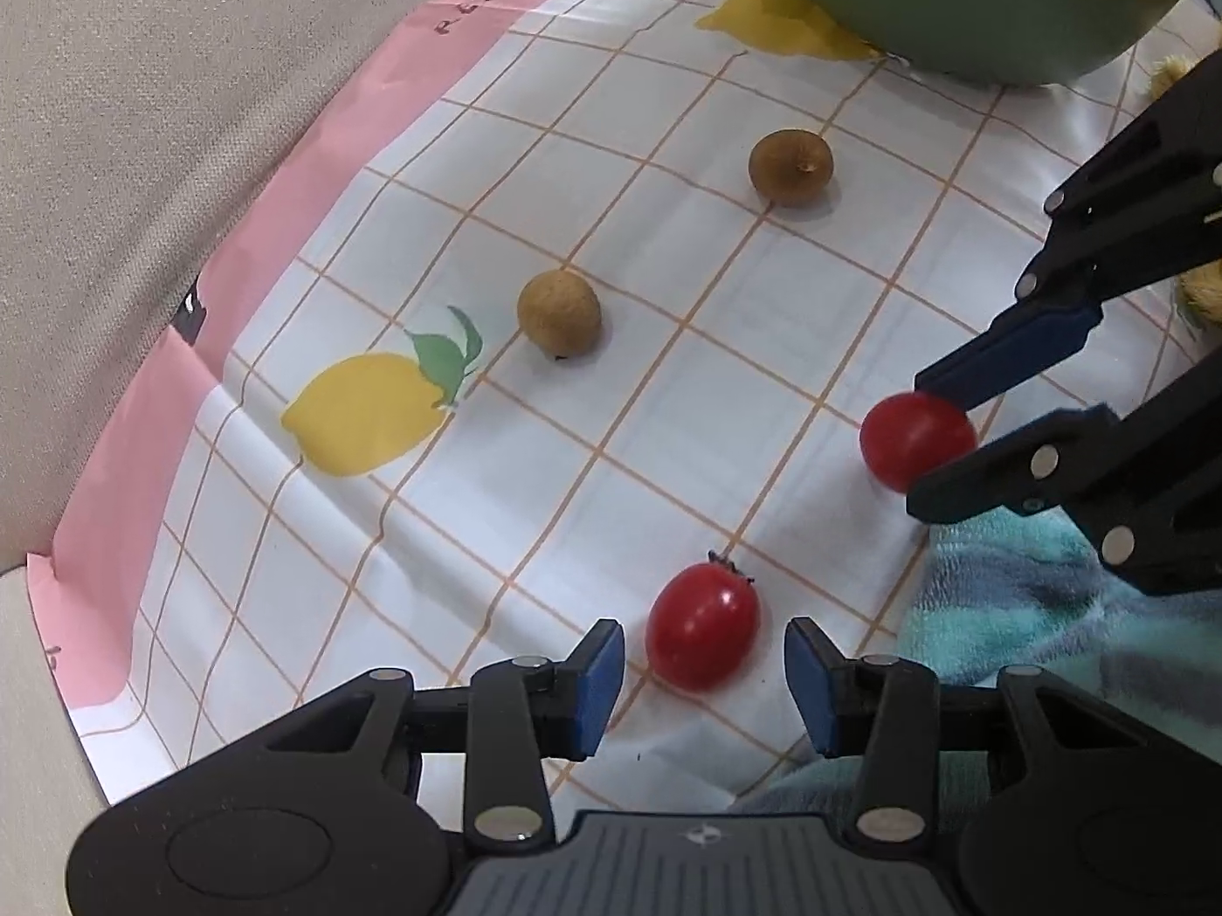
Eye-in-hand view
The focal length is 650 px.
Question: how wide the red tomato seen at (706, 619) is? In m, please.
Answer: 0.035 m wide.

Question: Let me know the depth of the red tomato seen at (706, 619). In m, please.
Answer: Roughly 0.164 m.

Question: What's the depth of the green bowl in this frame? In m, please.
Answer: The depth is 0.168 m.

